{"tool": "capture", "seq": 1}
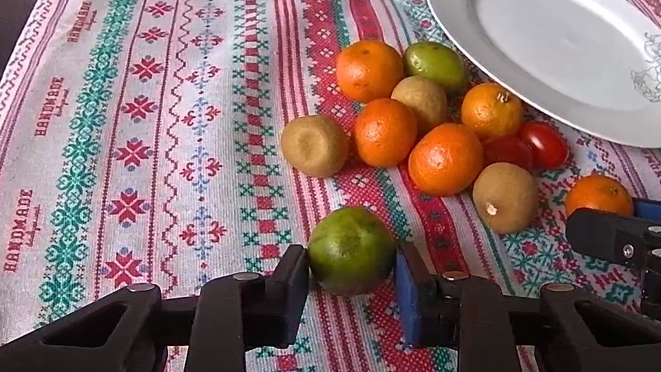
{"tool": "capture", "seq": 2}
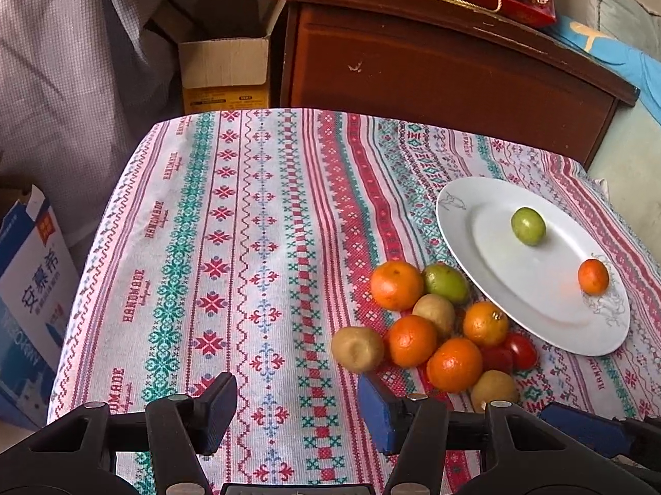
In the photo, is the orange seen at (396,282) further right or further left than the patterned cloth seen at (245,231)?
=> right
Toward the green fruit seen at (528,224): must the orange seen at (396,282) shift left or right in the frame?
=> right
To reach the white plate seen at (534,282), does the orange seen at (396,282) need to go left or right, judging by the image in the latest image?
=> right
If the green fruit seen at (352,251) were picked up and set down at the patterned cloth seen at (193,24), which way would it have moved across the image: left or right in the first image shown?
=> left
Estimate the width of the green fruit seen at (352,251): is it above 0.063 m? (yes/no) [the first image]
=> No.
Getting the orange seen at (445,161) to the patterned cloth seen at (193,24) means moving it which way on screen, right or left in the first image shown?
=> left
